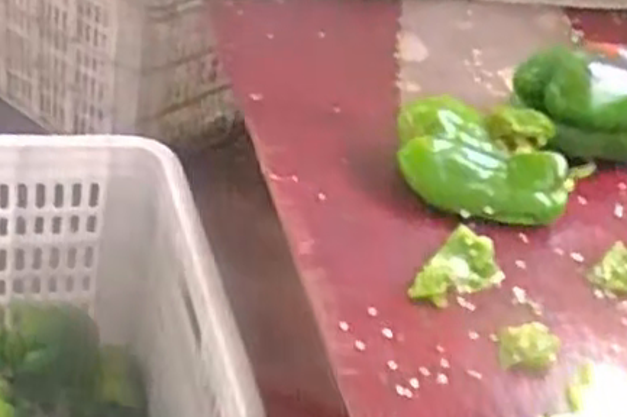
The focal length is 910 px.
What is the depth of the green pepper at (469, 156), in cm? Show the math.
Endpoints: (397, 118), (565, 208)
Real size ≈ 14.4 cm
Size in the image = √((565 - 397)² + (208 - 118)²) = 191 px
Depth = focal length × real size / size in the image = 910 × 14.4 / 191 = 68.6 cm
